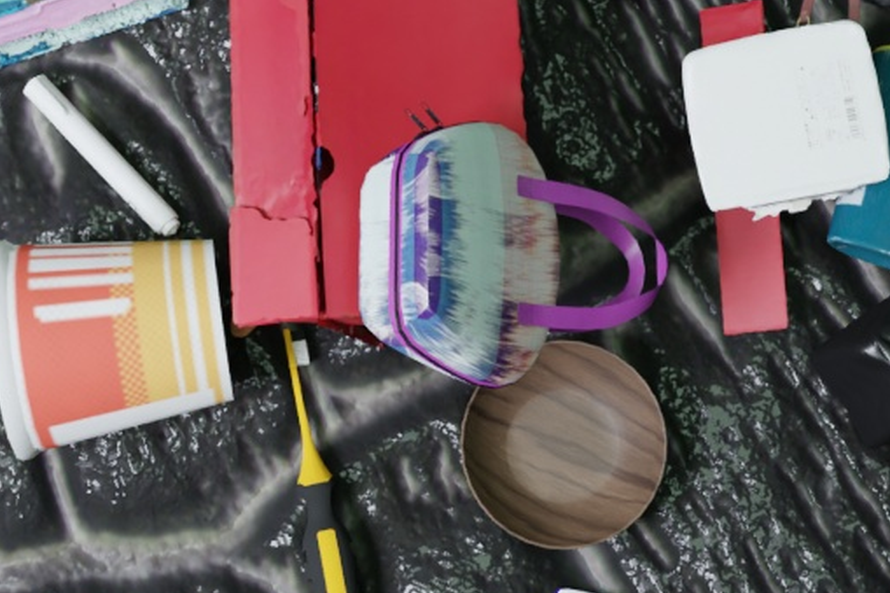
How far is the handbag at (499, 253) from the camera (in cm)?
85.1
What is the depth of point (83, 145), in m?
0.984
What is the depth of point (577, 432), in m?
0.926
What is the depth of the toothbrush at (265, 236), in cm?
98.4
